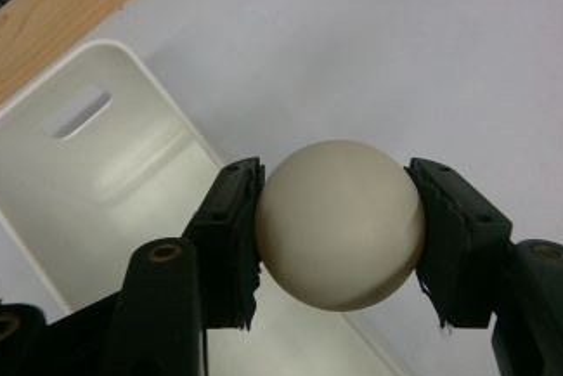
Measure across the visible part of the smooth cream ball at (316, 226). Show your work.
Actual size ~ 3.9 cm
Edge pixels: (257, 226), (423, 226)
Size in pixels = 423 - 257 = 166 px
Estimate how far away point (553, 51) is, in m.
0.258
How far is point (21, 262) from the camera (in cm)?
27.0
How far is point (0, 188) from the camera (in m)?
0.188
